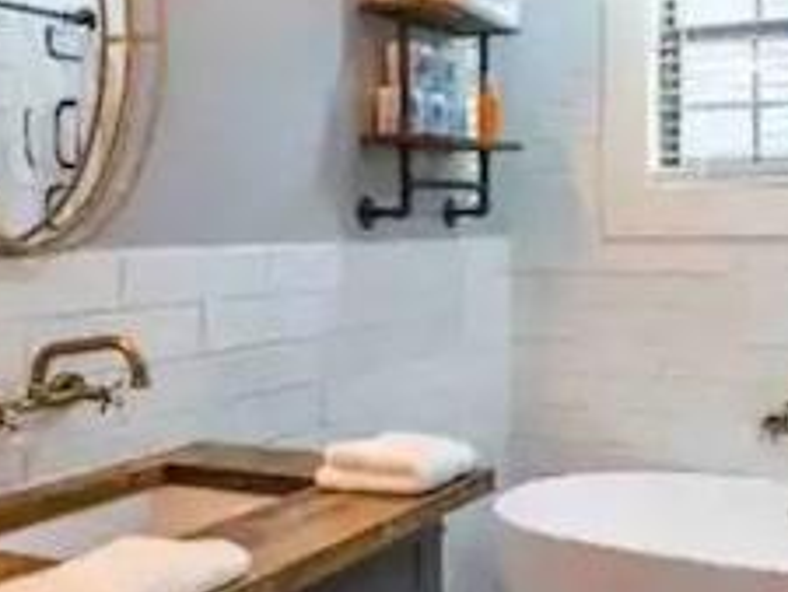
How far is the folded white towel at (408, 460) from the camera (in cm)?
206.8
